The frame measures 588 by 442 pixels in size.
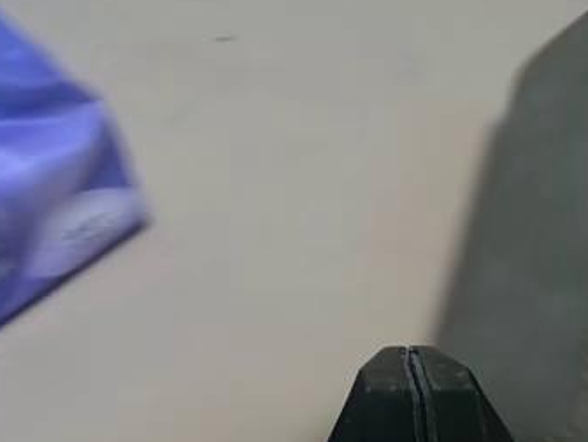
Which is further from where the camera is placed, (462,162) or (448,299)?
(462,162)

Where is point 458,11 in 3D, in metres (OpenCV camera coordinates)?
(0.070, -0.087, 0.296)

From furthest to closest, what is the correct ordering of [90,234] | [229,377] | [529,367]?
[90,234] > [229,377] > [529,367]

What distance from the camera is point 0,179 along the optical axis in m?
0.17

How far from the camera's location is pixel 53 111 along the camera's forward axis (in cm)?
17.8

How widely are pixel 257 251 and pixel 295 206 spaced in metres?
0.02

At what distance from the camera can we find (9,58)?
17.8 centimetres

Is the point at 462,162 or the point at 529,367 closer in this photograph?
the point at 529,367

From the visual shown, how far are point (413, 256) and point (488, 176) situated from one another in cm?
4.3

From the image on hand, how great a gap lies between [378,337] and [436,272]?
0.091 feet

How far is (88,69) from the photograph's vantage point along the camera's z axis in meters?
0.29

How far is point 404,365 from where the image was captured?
0.10 metres

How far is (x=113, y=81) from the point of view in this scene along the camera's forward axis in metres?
0.28

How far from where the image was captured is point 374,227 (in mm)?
205

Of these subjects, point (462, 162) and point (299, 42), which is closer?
point (462, 162)

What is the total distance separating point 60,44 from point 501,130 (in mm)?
185

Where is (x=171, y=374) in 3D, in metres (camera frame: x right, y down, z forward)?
(-0.031, 0.039, 0.173)

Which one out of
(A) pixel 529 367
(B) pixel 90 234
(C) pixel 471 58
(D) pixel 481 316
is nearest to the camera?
(A) pixel 529 367

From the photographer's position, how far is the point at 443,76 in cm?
26.0

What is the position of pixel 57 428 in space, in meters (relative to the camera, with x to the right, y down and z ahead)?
(-0.057, 0.050, 0.165)

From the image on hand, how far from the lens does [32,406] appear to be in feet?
0.56

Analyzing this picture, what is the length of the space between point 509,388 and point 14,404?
120mm

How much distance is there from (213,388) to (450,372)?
8.6 centimetres
